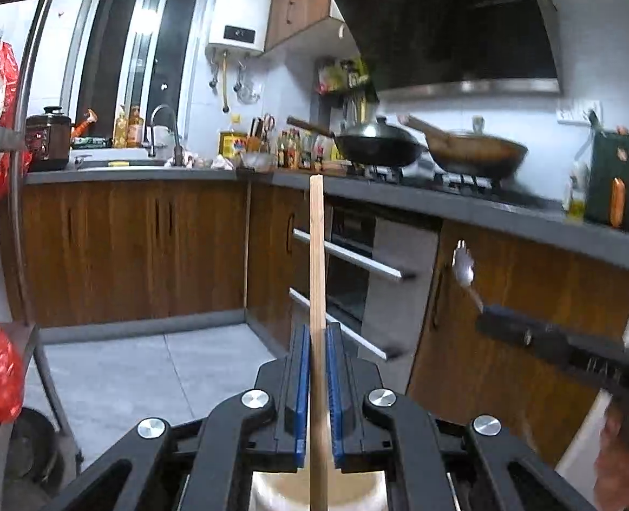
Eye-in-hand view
Checking point [44, 186] against point [73, 50], the one with less depth is point [44, 186].
Point [175, 442] is at a depth of 0.06 m.
In camera coordinates, point [240, 91] has a depth of 1.86 m.
For point [469, 86] versus point [262, 325], the deeper object is point [262, 325].
Seen from the camera, point [119, 47] lies at a depth of 1.50 m.
A string stretched from point [119, 47] to point [44, 186] would measure 1.11 m.
